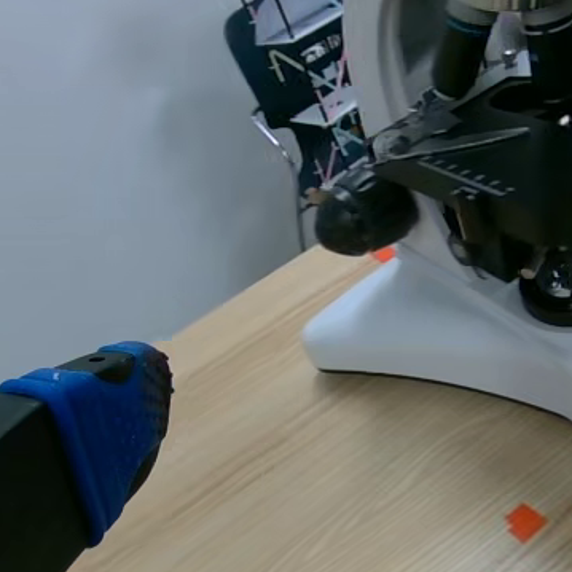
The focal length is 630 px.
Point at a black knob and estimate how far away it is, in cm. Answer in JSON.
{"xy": [368, 211], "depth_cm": 38.0}
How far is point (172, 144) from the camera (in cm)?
136.0
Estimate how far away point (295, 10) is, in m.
1.228
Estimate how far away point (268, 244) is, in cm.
159.8
